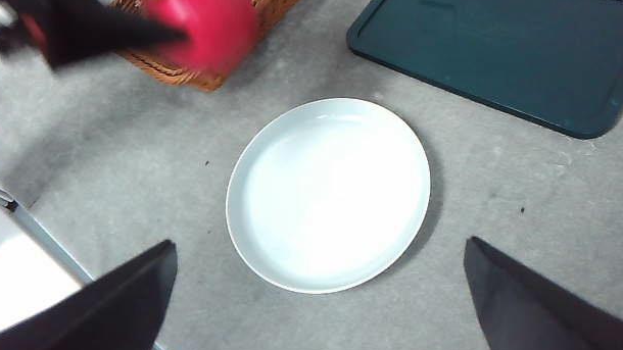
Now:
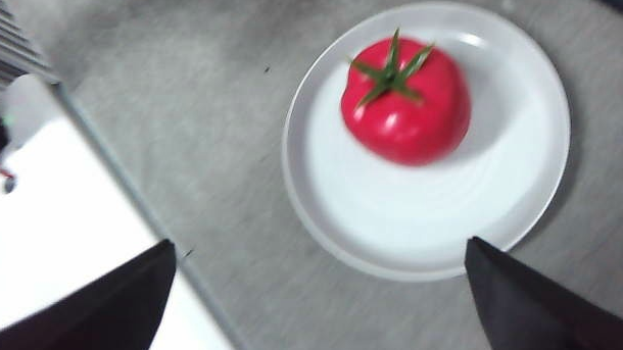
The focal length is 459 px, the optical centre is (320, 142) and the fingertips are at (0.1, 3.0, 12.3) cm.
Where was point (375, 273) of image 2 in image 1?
[311, 298]
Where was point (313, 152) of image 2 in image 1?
[250, 215]
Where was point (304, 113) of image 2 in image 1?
[240, 188]
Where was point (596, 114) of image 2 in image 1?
[447, 157]
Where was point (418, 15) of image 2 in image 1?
[317, 108]
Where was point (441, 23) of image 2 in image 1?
[334, 112]
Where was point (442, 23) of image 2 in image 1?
[335, 112]
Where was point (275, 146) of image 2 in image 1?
[218, 219]
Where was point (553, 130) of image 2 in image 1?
[419, 172]
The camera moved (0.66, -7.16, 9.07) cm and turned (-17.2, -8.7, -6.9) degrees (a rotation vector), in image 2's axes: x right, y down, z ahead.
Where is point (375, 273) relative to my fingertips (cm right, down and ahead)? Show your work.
Match in image 1: (311, 298)
Lens distortion: small
Without the rotation = (311, 298) rotated by (17.2, 8.7, 6.9) degrees = (370, 157)
Shift in y = 157 - 273 = -116 px
Pixels from centre = 157 - 142 = 15 px
Depth = (focal length × move down - pixels from centre × move ahead) / shift = (459 × (-7.16) - 15 × 9.07) / (-116) = (-3286.44 - 136.05) / (-116) = -3422.49 / (-116) = 29.5 cm
Right of the camera = (x - centre x) × depth / focal length = (375 - 320) × 29.5 / 459 = 3.5 cm
Down from the camera = (y - centre y) × depth / focal length = (273 - 142) × 29.5 / 459 = 8.4 cm
Offset = (right, down, depth) - fingertips = (3.5, 8.4, 29.5) - (0.1, 3.0, 12.3) = (3.4, 5.4, 17.2) cm
Would the fingertips close on that exact spot? no
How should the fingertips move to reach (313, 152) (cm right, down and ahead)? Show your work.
Match in image 1: (250, 215)
Lens distortion: small
Without the rotation = (250, 215) rotated by (17.2, 8.7, 6.9) degrees = (321, 72)
Shift in y = 72 - 152 = -80 px
Pixels from centre = 72 - 142 = -70 px
Depth = (focal length × move down - pixels from centre × move ahead) / shift = (459 × (-7.16) - (-70) × 9.07) / (-80) = (-3286.44 - (-634.9)) / (-80) = -2651.54 / (-80) = 33.1 cm
Right of the camera = (x - centre x) × depth / focal length = (313 - 320) × 33.1 / 459 = -0.5 cm
Down from the camera = (y - centre y) × depth / focal length = (152 - 142) × 33.1 / 459 = 0.7 cm
Offset = (right, down, depth) - fingertips = (-0.5, 0.7, 33.1) - (0.1, 3.0, 12.3) = (-0.6, -2.3, 20.8) cm
Would the fingertips close on that exact spot? no
